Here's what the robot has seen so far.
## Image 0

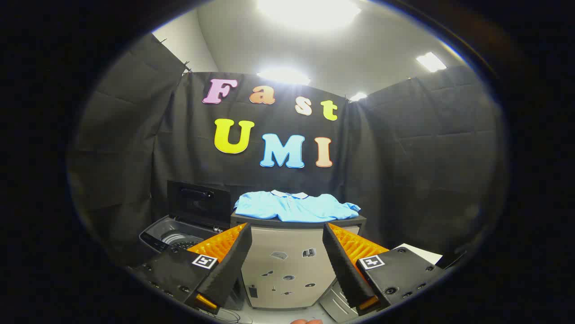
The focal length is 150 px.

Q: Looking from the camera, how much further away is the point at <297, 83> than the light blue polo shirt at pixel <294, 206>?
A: 33.8 inches.
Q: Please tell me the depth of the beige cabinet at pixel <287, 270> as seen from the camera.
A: 12.8 inches.
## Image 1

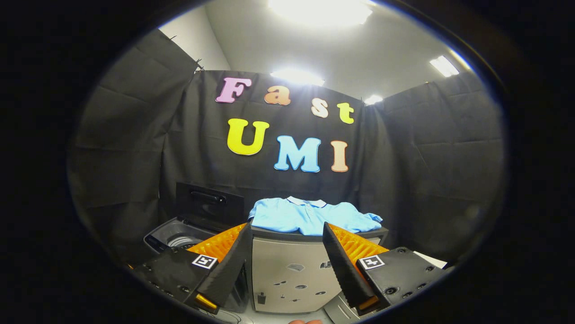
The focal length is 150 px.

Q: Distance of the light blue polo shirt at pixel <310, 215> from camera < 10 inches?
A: No.
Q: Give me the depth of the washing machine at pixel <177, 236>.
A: 18.2 inches.
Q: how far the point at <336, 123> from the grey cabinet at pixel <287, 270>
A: 51.0 inches.
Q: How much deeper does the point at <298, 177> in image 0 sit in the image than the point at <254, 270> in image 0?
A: 34.8 inches.
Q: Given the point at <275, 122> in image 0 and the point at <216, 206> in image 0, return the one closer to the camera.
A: The point at <216, 206> in image 0.
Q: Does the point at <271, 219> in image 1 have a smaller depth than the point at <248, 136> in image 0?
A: Yes.
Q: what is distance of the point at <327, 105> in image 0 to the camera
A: 53.9 inches.
